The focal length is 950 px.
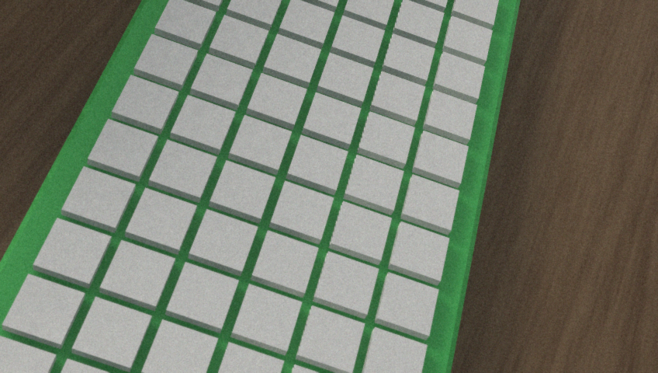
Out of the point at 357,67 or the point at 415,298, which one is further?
the point at 357,67

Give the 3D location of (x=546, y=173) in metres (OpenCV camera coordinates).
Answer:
(0.078, -0.005, 0.342)

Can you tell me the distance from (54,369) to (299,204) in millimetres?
86

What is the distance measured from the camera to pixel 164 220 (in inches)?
10.85

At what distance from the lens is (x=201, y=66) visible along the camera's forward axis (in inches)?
12.20

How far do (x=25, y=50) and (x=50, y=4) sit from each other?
0.074 ft

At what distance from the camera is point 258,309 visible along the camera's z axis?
0.27 meters

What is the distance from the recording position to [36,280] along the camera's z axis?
256 millimetres

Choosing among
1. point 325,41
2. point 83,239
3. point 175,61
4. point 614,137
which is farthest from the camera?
point 614,137

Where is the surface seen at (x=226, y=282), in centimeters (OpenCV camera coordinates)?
(-2.9, 2.7, 26.9)

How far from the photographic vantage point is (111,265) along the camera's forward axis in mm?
264

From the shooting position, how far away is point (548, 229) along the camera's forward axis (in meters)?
0.33

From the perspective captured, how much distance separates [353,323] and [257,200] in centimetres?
4.7

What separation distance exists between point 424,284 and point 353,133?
5.7 cm

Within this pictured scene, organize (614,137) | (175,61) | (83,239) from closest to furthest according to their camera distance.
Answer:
1. (83,239)
2. (175,61)
3. (614,137)

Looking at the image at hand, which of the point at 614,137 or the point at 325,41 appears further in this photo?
the point at 614,137

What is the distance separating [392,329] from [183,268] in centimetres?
6.3

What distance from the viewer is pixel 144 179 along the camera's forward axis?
0.935ft

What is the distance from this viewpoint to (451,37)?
344 mm

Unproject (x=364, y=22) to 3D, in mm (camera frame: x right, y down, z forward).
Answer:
(13, -59, 342)

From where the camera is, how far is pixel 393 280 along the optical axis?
0.927 ft

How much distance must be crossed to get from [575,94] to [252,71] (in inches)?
5.13
